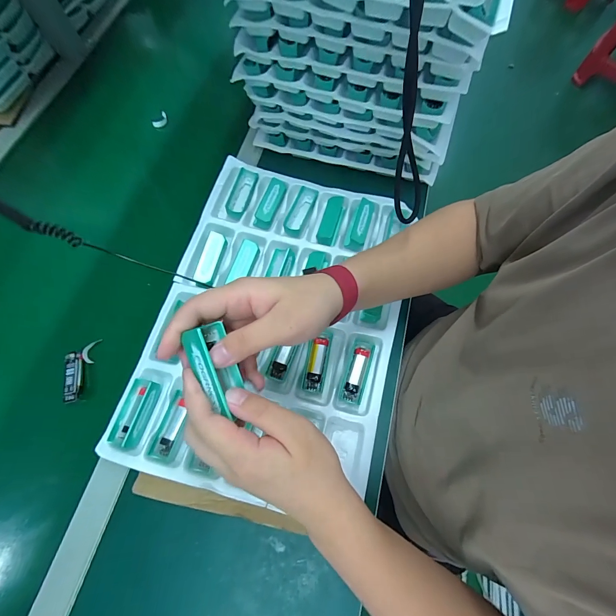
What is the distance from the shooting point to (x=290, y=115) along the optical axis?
512 millimetres

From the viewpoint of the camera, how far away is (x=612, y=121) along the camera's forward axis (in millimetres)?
1831

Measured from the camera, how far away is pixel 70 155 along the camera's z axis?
2.736 feet

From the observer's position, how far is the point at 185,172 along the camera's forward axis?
3.190 feet

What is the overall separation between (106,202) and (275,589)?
953 millimetres

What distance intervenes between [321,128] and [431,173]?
0.188 meters

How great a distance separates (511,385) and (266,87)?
510mm

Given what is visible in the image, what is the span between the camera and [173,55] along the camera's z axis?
1.132 meters

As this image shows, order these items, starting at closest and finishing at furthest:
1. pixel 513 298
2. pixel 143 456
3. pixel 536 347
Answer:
1. pixel 536 347
2. pixel 513 298
3. pixel 143 456

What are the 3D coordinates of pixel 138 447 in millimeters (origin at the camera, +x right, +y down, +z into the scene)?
(-197, 167, 371)

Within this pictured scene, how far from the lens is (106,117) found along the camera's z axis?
0.837 m

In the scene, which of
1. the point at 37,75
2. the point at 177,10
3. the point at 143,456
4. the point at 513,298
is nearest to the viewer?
the point at 513,298

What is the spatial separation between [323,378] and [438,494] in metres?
0.178

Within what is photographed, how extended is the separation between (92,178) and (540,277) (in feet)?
3.315

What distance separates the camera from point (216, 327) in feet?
0.840

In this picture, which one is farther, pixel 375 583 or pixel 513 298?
pixel 513 298

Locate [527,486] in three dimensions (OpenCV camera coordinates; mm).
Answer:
(154, 125, 203)

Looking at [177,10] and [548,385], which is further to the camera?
[177,10]

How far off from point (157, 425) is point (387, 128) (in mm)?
502

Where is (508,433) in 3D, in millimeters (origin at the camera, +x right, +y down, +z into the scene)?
(158, 100, 233)

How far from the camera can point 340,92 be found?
0.447 m

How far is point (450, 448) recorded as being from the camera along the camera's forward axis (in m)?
0.304
